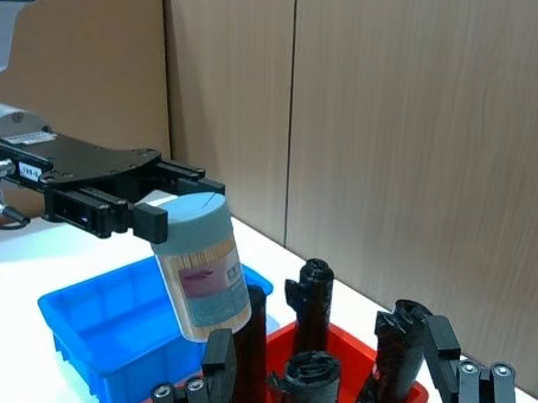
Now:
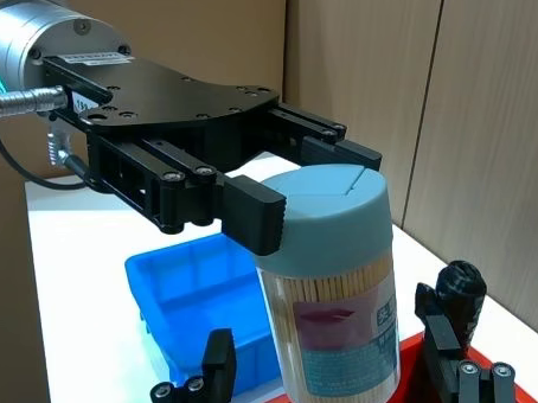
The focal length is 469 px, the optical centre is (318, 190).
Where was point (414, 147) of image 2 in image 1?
[286, 178]
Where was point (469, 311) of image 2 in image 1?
[323, 293]
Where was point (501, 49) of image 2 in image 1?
[339, 97]
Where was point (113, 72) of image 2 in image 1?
[45, 147]
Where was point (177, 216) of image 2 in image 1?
[106, 229]
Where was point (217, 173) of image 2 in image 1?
[128, 203]
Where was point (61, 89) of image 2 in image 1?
[10, 161]
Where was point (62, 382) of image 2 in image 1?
out of view
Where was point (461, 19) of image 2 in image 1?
[309, 75]
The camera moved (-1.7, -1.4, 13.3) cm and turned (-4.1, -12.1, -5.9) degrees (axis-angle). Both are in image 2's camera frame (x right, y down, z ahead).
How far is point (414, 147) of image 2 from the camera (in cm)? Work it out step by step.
Match in image 1: (286, 178)
Lens distortion: small
With the camera's turn undone = (286, 178) rotated by (4.1, 12.1, 5.9) degrees = (389, 146)
Disparity in x = 389 − 414 = -25 px
Pixels from centre = 389 − 318 = 71 px
Depth = (focal length × move right − pixels from centre × move ahead) ÷ disparity = (469 × (-1.7) − 71 × 13.3) ÷ (-25) = (-797.3 − 944.3) ÷ (-25) = -1741.6 ÷ (-25) = 69.7 cm
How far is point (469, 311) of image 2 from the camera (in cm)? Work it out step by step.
Match in image 1: (323, 293)
Lens distortion: small
With the camera's turn undone = (323, 293) rotated by (4.1, 12.1, 5.9) degrees = (414, 265)
Disparity in x = 414 − 469 = -55 px
Pixels from centre = 414 − 318 = 96 px
Depth = (focal length × move right − pixels from centre × move ahead) ÷ disparity = (469 × (-1.7) − 96 × 13.3) ÷ (-55) = (-797.3 − 1276.8) ÷ (-55) = -2074.1 ÷ (-55) = 37.7 cm
